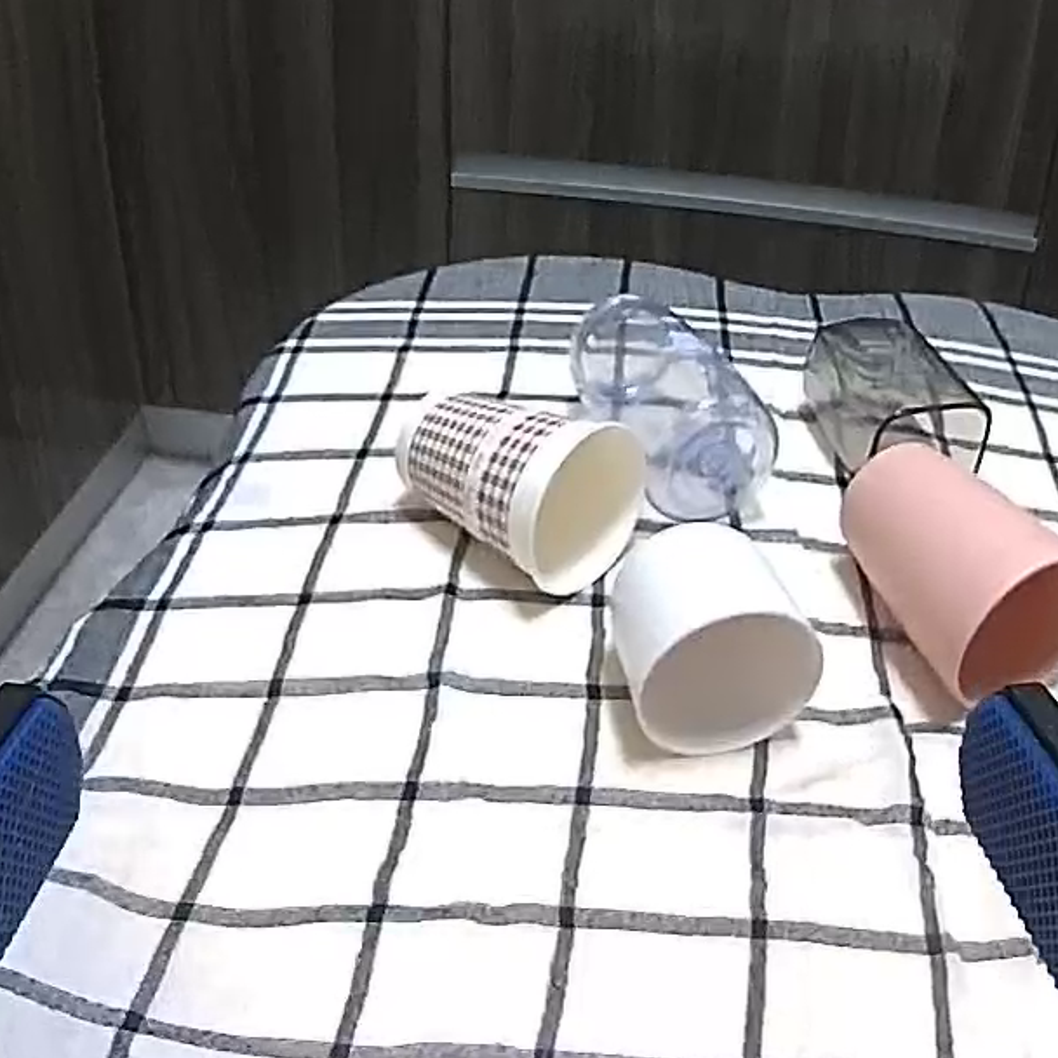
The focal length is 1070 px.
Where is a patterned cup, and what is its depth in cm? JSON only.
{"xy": [521, 489], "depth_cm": 41.5}
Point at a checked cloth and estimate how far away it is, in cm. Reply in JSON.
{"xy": [465, 968], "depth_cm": 29.1}
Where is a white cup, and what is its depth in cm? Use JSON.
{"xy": [712, 663], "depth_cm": 34.8}
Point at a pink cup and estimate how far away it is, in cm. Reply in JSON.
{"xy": [970, 576], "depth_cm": 36.7}
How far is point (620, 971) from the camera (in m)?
0.290
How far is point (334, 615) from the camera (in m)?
0.425
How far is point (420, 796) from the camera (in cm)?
34.9
